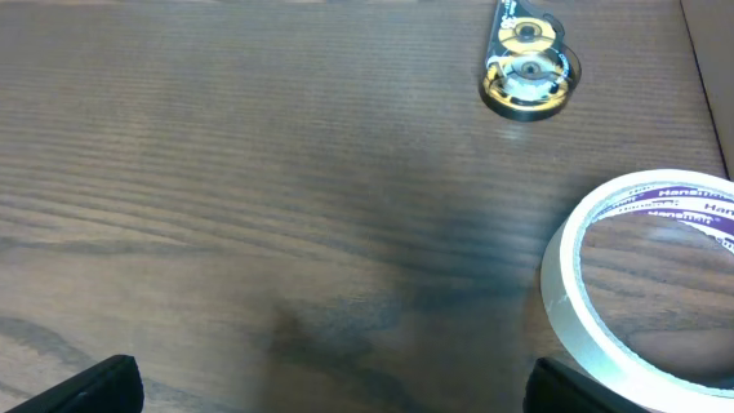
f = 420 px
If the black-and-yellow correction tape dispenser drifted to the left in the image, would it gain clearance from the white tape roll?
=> Yes.
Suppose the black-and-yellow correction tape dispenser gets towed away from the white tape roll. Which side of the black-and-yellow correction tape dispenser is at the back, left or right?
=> Right.
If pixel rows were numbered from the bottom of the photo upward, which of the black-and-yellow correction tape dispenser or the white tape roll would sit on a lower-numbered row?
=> The white tape roll.
